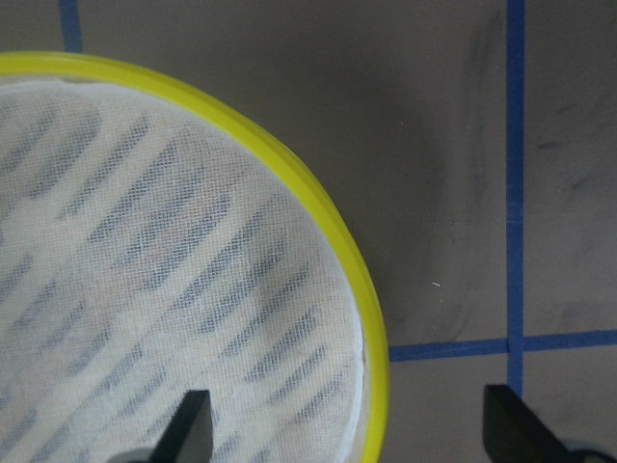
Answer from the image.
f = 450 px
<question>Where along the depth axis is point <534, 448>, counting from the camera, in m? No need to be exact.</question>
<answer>Somewhere near 0.11 m.</answer>
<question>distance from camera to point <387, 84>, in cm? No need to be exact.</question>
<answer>About 25 cm.</answer>
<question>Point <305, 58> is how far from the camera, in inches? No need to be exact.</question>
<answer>Close to 10 in.</answer>
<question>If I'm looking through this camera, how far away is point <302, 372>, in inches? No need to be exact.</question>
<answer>That's 7 in.</answer>
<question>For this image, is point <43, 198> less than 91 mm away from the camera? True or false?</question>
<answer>False.</answer>
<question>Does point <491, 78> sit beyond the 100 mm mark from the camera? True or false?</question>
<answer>True.</answer>
